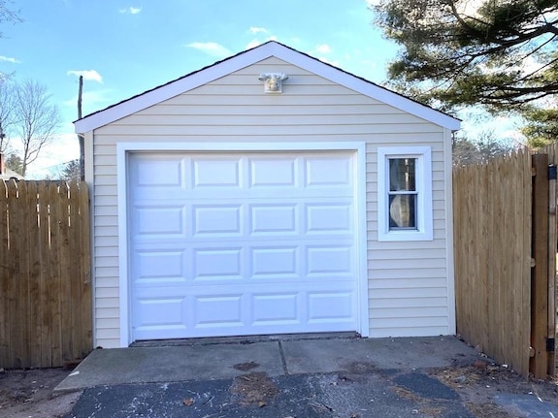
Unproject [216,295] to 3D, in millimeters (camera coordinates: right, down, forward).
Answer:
(-790, 1099, 4990)

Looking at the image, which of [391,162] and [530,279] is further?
[391,162]

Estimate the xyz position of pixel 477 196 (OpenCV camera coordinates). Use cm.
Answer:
(227, -14, 451)

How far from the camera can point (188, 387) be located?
361cm

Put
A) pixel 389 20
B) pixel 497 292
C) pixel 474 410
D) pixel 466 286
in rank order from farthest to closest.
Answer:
1. pixel 389 20
2. pixel 466 286
3. pixel 497 292
4. pixel 474 410

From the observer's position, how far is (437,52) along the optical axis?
28.6 feet

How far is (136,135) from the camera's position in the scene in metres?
4.82

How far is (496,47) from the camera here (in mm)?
8425

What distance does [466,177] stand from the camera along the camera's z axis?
4787 mm

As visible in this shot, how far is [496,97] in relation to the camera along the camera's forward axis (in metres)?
9.15

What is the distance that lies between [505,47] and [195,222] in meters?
7.66

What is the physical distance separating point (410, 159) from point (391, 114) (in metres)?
0.63

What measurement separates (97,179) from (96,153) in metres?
0.32

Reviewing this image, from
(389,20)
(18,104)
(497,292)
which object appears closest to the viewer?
(497,292)

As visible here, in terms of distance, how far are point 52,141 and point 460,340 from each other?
27.2m

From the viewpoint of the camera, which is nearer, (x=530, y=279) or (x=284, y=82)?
(x=530, y=279)

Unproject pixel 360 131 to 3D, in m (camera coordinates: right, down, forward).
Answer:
(1.04, -0.99, 5.05)

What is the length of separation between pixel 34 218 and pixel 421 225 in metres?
4.66

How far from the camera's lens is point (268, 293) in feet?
16.6

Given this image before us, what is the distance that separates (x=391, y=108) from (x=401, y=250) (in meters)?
1.83

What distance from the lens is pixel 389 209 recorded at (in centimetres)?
512

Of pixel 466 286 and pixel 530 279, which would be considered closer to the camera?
pixel 530 279

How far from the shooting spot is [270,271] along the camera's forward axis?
506 cm
